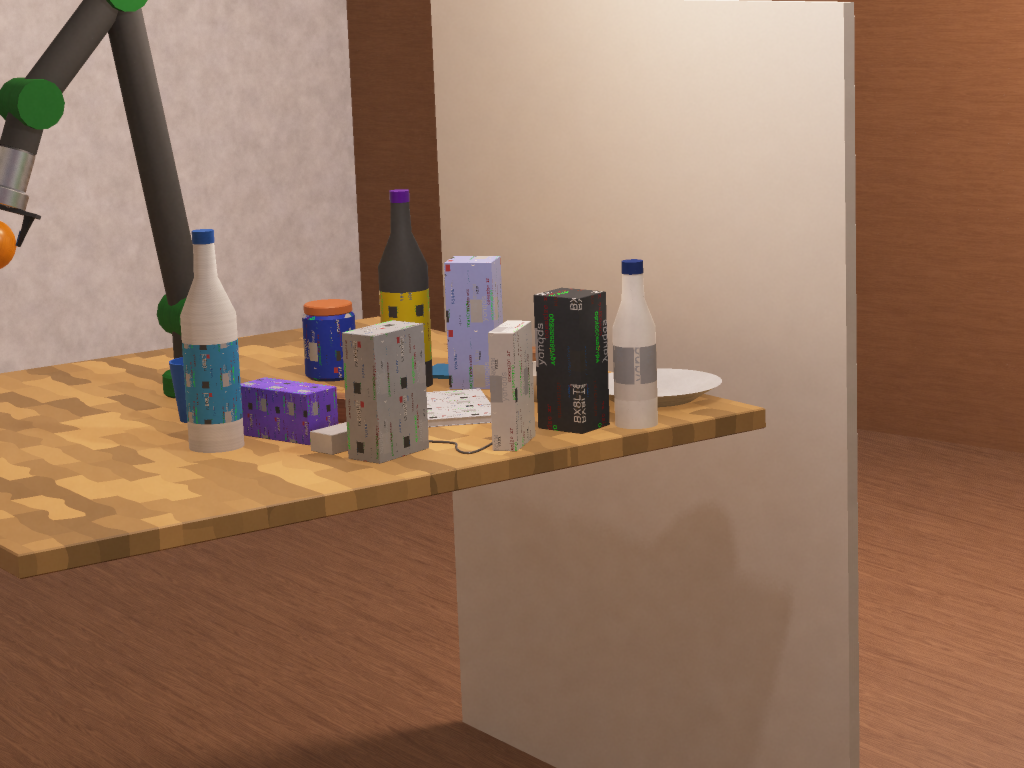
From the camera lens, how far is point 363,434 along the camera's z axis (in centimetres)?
302.6

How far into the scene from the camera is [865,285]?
259.00 inches

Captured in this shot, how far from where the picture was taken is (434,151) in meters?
7.661

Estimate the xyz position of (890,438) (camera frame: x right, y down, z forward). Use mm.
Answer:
(1087, 156, 6552)

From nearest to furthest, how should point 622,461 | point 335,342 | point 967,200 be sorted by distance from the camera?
point 335,342 → point 622,461 → point 967,200

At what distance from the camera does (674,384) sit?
3.409 metres

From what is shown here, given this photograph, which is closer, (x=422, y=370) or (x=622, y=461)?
(x=422, y=370)

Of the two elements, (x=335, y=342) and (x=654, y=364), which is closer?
(x=654, y=364)

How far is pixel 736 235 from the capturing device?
3.493 meters

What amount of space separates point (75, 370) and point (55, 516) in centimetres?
95.5

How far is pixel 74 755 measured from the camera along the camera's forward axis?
14.070 ft

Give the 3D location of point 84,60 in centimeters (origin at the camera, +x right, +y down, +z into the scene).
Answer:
(-62.2, -47.1, 332.0)

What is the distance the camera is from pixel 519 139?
3.941 meters

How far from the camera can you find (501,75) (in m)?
3.958

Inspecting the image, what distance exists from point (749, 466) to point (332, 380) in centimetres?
66.4

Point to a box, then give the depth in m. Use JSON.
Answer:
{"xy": [571, 360], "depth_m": 3.132}

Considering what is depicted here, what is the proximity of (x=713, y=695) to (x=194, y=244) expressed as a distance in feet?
3.944

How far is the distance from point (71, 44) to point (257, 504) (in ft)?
2.804
